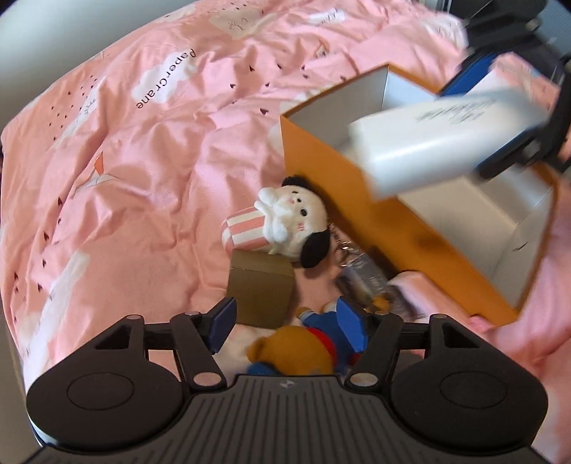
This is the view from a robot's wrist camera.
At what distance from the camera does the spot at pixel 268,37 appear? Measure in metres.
0.520 m
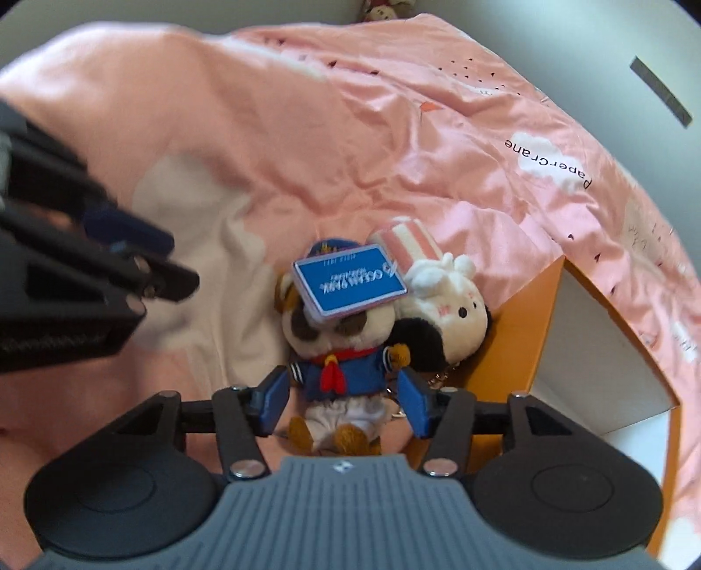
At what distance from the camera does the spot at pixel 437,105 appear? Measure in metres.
0.419 m
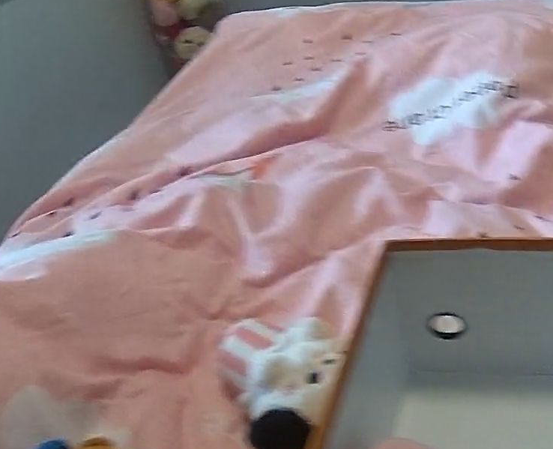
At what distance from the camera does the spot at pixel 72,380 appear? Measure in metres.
0.345 m
